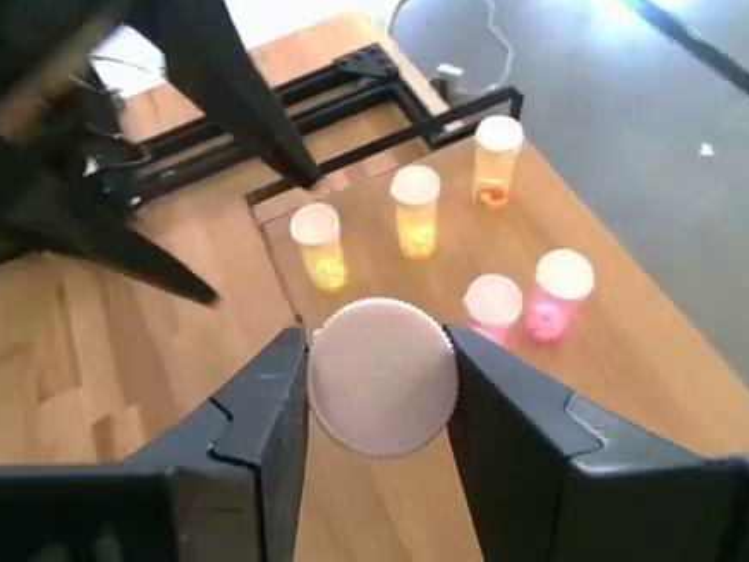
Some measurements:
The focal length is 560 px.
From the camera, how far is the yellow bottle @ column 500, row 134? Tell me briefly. Measured from the camera, the yellow bottle @ column 500, row 134 is 320 mm away.
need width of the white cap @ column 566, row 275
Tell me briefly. The white cap @ column 566, row 275 is approximately 26 mm in width.
